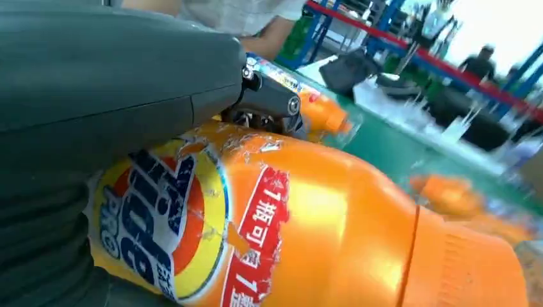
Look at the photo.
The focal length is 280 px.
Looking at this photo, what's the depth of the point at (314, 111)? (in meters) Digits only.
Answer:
0.509
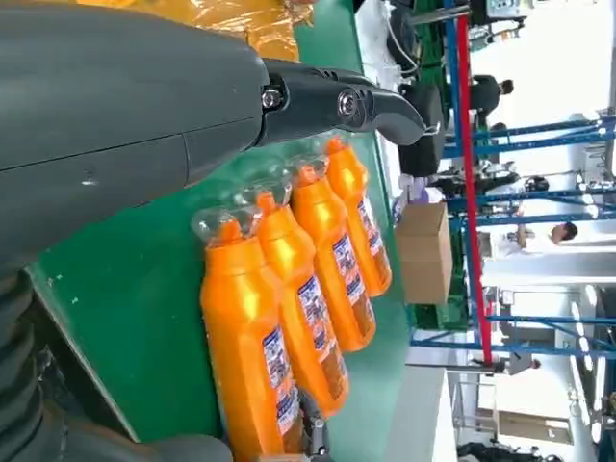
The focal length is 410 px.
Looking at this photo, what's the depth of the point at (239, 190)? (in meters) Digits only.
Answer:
0.464
